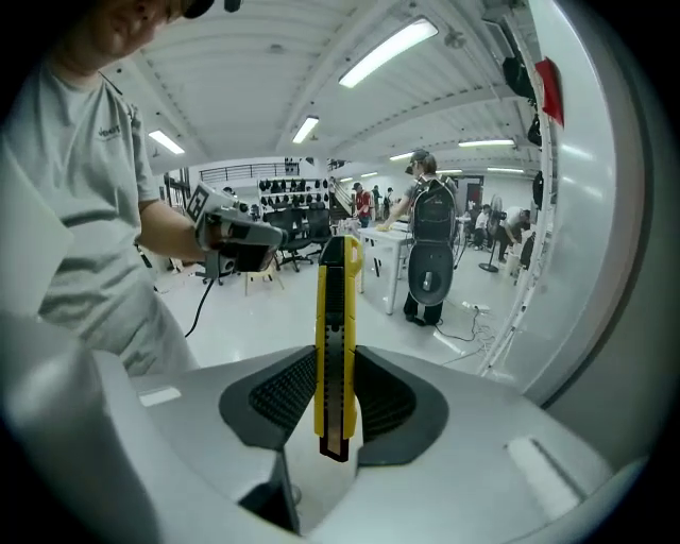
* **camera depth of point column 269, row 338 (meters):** 1.31
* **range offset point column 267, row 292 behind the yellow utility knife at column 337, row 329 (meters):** 1.96
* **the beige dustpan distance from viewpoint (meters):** Not in the image.
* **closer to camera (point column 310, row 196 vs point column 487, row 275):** point column 487, row 275
